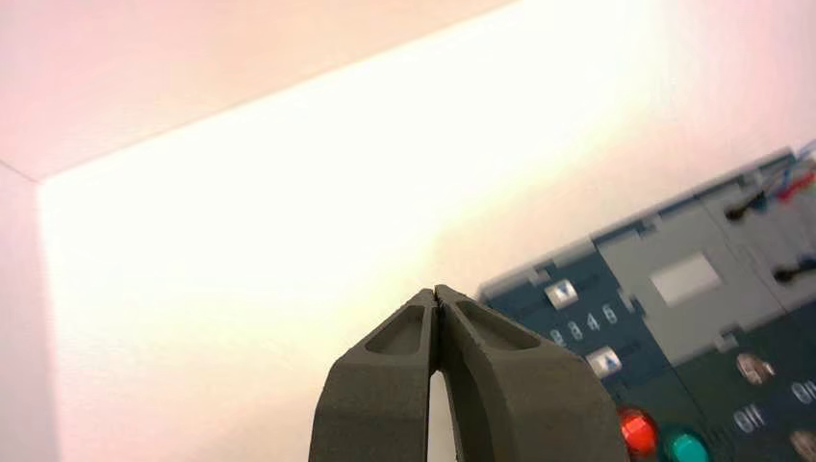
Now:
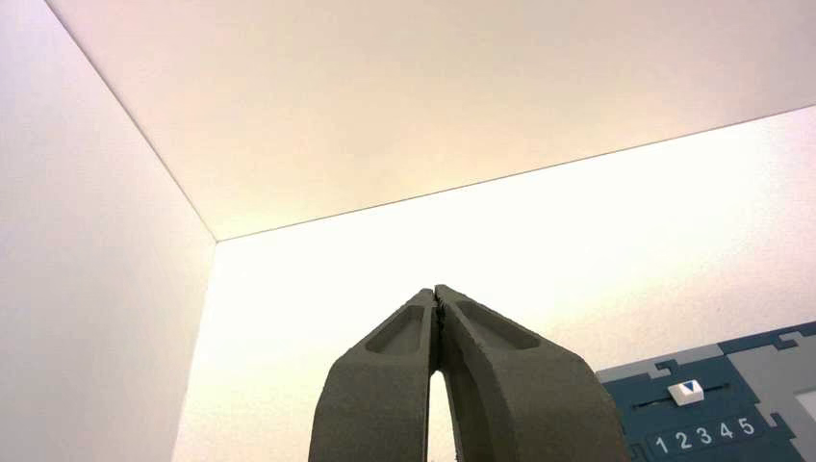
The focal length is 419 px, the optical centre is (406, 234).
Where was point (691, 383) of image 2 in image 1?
[565, 285]
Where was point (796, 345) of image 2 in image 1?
[655, 229]
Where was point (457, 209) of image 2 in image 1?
[331, 104]
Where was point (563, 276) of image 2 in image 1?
[450, 172]
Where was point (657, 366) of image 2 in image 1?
[537, 270]
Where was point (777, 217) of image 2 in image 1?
[650, 82]
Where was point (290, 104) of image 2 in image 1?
out of view
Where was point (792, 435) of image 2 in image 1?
[645, 315]
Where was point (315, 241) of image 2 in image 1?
[167, 164]
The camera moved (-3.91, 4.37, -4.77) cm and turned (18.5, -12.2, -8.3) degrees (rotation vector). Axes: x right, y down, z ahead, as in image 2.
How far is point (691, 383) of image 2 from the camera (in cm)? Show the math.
Same point in image 1: (565, 285)
Lens distortion: small
Without the rotation = (565, 285) rotated by (-18.5, 12.2, 8.3) degrees = (683, 487)
Disparity in y = 487 - 383 = 104 px
Pixels from centre = 487 - 234 = 253 px
Depth = (focal length × move down - pixels from centre × move ahead) / disparity = (419 × 4.37 - 253 × (-4.77)) / 104 = (1831.03 - (-1206.81)) / 104 = 3037.84 / 104 = 29.2 cm
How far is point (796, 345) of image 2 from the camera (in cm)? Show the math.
Same point in image 1: (655, 229)
Lens distortion: small
Without the rotation = (655, 229) rotated by (-18.5, 12.2, 8.3) degrees = (808, 435)
Disparity in y = 435 - 345 = 90 px
Pixels from centre = 435 - 234 = 201 px
Depth = (focal length × move down - pixels from centre × move ahead) / disparity = (419 × 4.37 - 201 × (-4.77)) / 90 = (1831.03 - (-958.77)) / 90 = 2789.8 / 90 = 31.0 cm
